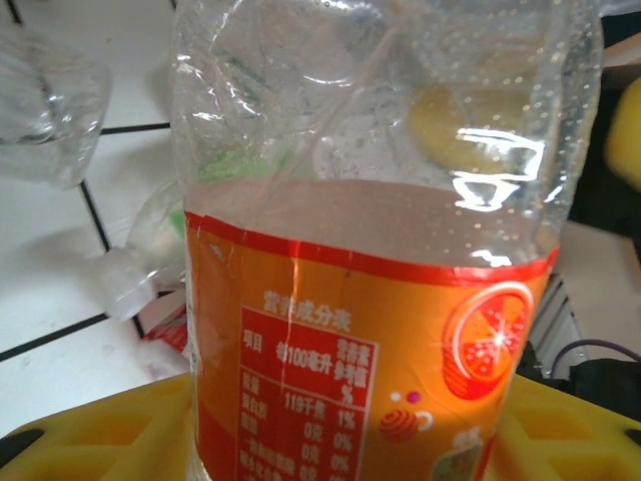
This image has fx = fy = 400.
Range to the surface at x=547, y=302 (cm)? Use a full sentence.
The distance between the lens and the surface at x=547, y=302 is 62.0 cm.

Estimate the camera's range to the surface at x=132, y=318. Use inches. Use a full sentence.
The depth of the surface at x=132, y=318 is 8.6 in.

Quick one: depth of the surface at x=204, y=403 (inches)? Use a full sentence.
The surface at x=204, y=403 appears at a camera distance of 2.6 in.

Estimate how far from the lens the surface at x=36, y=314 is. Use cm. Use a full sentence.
The camera sees the surface at x=36, y=314 at a depth of 19.1 cm.

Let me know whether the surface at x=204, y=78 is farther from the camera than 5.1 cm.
yes

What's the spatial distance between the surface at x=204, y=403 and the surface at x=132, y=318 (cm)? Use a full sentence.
Measured point to point, the surface at x=204, y=403 and the surface at x=132, y=318 are 17.7 cm apart.

